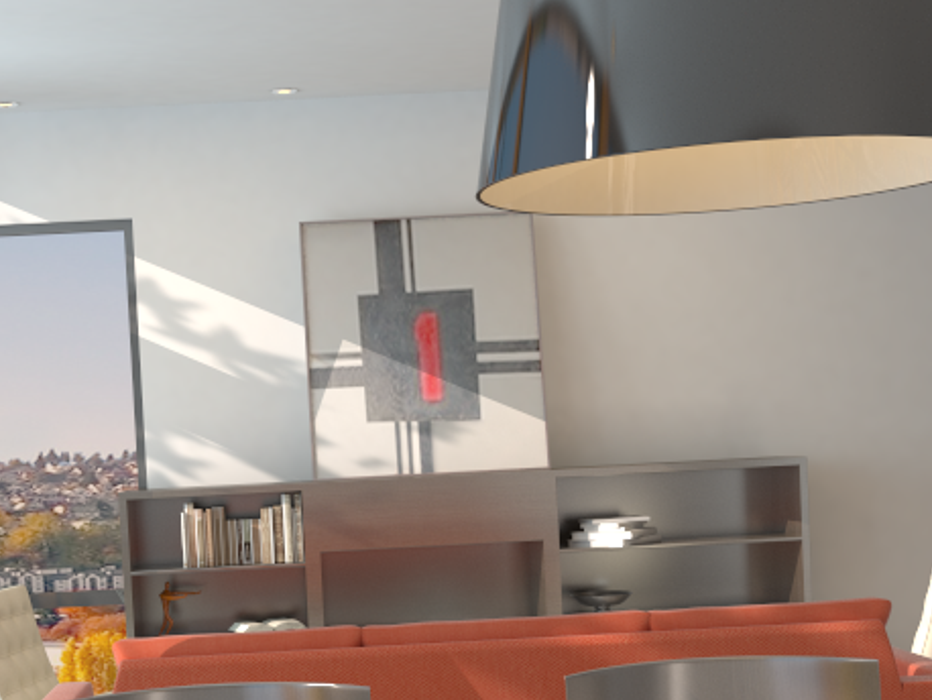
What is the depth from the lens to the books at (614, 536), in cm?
908.4
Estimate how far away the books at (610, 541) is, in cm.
908.7
